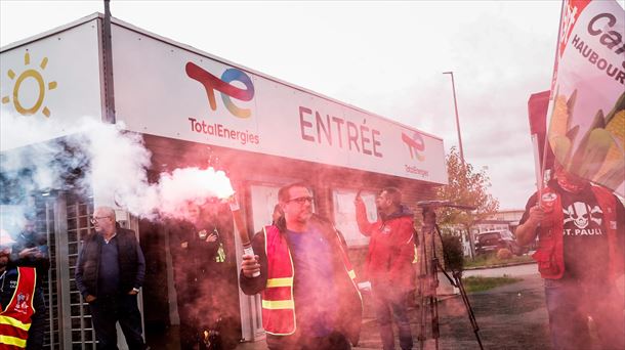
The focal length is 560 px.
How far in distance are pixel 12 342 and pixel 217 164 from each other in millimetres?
3257

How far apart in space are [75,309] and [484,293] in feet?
31.0

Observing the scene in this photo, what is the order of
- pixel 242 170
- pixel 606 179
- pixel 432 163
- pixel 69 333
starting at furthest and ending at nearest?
pixel 432 163
pixel 242 170
pixel 69 333
pixel 606 179

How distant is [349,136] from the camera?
34.7 ft

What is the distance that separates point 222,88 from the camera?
740 cm

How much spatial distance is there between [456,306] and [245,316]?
4.86m

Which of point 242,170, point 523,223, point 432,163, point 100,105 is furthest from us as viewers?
point 432,163

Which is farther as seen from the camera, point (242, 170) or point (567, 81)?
point (242, 170)

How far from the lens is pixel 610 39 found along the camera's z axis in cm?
381

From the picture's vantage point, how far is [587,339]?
4.19 metres

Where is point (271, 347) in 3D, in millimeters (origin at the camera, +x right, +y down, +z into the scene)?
(-305, 1270, 4090)

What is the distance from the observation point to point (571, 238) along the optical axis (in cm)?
430

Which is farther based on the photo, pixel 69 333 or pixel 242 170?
pixel 242 170

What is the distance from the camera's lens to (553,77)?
4172 millimetres

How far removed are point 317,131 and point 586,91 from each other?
5.96 m

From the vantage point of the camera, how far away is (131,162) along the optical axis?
21.2ft

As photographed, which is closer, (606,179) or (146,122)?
(606,179)

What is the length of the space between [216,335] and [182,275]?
832mm

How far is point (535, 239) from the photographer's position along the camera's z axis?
4.70m

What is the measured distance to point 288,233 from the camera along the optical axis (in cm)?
434

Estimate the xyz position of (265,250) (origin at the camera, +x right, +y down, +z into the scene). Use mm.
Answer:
(-351, 567, 4188)

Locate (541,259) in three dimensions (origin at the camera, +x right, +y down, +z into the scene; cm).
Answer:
(179, 66, 435)

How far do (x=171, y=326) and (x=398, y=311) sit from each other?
211 inches
